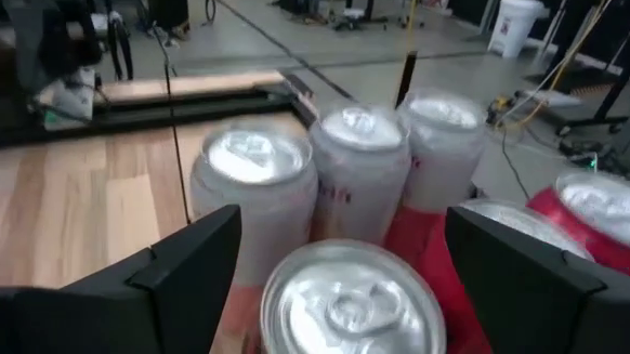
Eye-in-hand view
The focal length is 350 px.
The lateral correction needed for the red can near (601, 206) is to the right.
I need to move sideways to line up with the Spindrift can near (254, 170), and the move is 1.5 in left.
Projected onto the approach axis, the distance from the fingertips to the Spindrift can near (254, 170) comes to 2.2 in.
